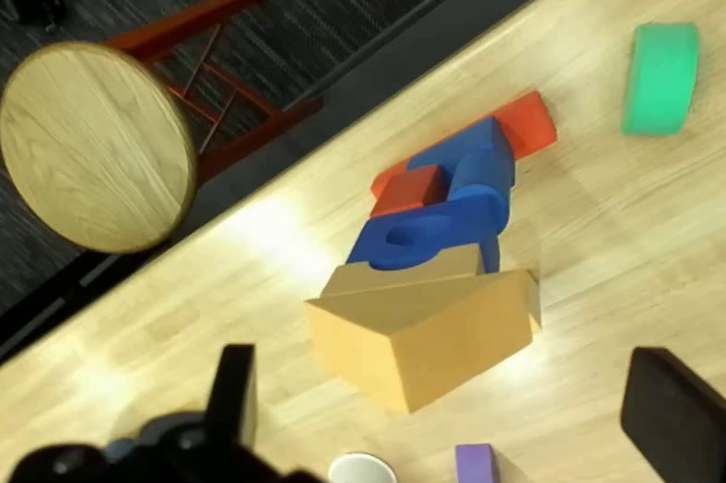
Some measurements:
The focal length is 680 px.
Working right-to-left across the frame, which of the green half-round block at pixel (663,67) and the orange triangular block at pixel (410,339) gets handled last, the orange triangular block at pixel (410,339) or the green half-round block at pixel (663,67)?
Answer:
The orange triangular block.
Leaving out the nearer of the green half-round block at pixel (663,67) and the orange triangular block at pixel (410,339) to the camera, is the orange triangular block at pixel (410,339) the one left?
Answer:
No.
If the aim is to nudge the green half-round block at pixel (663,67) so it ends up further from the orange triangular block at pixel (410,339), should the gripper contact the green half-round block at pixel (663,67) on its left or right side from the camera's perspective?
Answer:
Left.
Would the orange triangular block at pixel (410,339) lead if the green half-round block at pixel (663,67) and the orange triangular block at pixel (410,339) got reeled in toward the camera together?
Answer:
Yes.
